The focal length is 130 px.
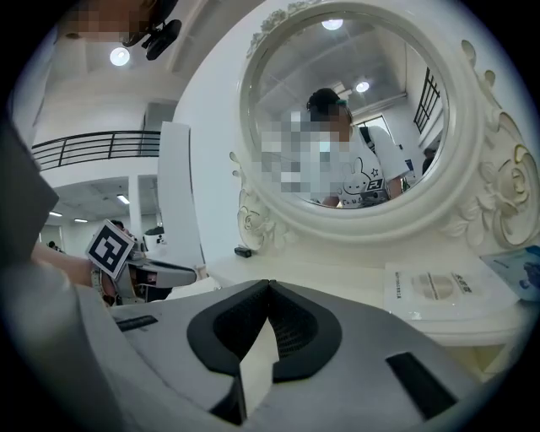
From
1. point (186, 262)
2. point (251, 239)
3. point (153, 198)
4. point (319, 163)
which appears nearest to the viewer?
point (319, 163)

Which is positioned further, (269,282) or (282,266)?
(282,266)

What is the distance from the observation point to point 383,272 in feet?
0.448

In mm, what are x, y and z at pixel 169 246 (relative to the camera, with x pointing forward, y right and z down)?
(762, -726, 229)

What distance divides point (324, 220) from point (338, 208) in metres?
0.031

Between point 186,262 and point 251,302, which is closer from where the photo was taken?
point 251,302

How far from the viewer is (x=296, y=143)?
267 mm

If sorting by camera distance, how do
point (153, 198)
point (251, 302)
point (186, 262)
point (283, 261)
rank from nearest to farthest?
point (251, 302) → point (283, 261) → point (186, 262) → point (153, 198)

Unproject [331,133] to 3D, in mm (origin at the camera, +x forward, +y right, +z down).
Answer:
(211, 119, -159)

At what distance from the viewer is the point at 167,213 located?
77.6 cm

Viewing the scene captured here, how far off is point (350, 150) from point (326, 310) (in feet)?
0.793

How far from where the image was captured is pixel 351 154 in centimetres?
19.1

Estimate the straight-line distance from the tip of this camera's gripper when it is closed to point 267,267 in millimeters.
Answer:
173

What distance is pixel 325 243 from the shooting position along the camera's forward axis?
209mm

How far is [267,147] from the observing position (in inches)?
12.39

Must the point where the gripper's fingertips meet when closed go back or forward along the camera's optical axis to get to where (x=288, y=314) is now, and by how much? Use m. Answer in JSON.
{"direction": "back", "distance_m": 0.029}

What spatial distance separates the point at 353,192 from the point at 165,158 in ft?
3.893

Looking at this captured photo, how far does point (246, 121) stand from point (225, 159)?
0.600ft

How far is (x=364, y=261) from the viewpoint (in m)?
0.166

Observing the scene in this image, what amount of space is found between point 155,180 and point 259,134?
3.649m

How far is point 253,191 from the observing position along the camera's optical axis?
316 mm

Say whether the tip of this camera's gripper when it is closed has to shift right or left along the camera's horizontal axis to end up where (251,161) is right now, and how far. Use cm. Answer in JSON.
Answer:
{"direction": "left", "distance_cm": 3.9}

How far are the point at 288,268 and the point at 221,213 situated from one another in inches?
16.24

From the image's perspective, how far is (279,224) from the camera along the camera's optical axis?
280 millimetres

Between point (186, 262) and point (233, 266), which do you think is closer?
point (233, 266)

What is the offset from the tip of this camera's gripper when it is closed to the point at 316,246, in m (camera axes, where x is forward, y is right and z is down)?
(0.115, 0.092, 0.005)

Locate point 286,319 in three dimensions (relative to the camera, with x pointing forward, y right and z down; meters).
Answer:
(0.078, 0.012, 0.077)
